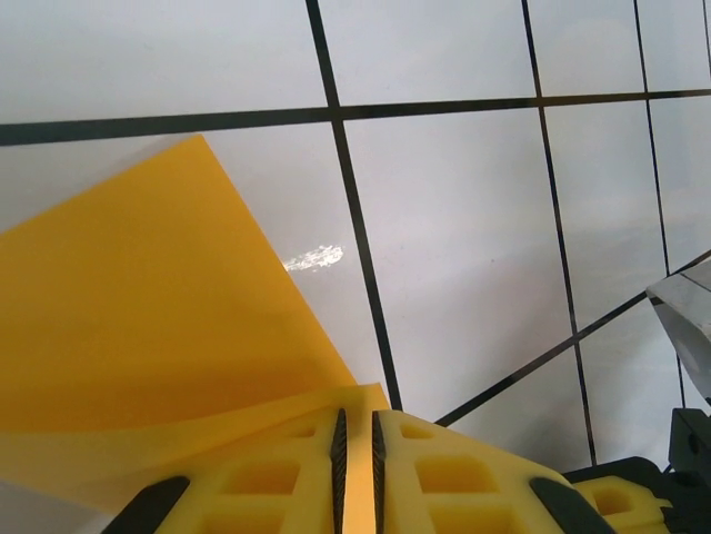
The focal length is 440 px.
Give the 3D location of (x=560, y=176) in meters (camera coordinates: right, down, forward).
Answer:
(0.087, -0.039, 0.183)

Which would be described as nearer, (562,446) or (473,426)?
(473,426)

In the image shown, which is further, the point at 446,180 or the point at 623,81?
the point at 623,81

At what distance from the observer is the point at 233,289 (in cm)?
10.4

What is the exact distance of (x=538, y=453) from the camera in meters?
0.17

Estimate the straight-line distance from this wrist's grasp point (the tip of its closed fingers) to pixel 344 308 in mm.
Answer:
37

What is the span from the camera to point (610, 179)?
208 millimetres

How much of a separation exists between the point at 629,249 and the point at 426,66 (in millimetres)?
148

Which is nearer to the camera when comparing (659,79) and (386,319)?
(386,319)

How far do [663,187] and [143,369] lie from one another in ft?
0.89

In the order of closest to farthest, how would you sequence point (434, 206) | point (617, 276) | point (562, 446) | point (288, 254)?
point (288, 254)
point (434, 206)
point (562, 446)
point (617, 276)

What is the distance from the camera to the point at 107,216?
0.09m

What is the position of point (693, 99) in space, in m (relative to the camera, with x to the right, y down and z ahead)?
(0.209, -0.104, 0.267)

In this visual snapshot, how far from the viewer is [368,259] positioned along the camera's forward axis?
12.7 cm

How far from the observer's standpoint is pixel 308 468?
0.07 m

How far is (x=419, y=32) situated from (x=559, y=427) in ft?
0.53

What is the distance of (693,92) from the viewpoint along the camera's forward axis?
267mm

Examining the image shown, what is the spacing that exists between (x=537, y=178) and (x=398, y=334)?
9.1 centimetres

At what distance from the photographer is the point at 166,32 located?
0.317ft

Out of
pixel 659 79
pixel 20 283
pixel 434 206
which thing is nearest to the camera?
pixel 20 283

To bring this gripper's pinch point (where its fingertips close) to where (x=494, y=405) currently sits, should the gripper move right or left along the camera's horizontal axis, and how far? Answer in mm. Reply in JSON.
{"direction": "right", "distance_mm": 50}

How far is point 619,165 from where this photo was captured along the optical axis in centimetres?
21.3

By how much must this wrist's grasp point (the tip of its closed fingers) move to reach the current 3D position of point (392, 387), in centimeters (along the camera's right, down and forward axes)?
(1.0, 0.1, 3.8)

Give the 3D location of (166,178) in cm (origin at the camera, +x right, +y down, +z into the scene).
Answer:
(-4.1, -2.0, 9.6)

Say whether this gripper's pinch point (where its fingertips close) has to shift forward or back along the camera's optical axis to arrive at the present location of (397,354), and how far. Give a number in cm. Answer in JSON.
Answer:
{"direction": "forward", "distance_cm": 3.9}

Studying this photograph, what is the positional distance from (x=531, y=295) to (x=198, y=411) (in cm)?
12.9

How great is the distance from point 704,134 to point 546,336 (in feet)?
0.69
